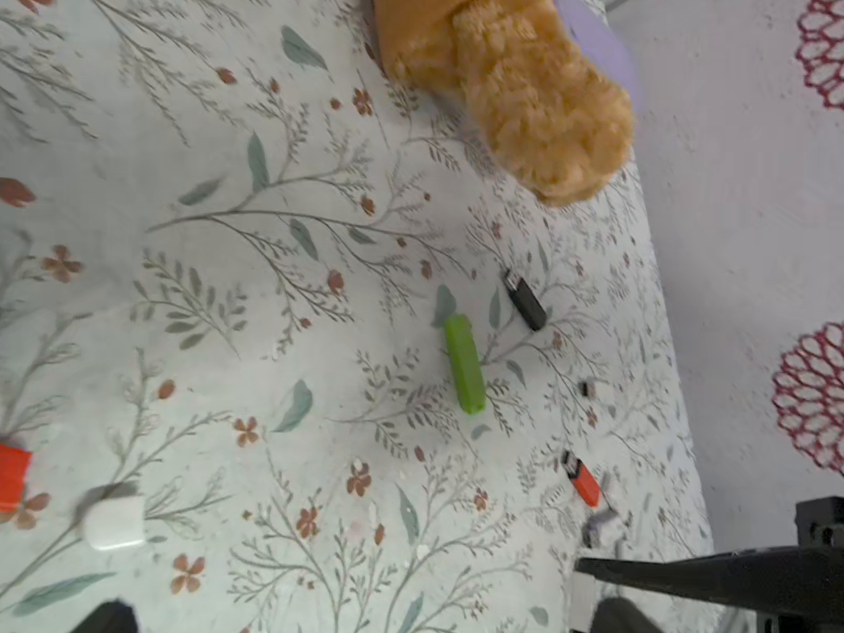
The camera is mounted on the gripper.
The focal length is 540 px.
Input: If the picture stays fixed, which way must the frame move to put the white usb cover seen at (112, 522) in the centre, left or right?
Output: left
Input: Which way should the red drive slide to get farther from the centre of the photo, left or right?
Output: right
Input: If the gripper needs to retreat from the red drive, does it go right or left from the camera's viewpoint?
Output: left
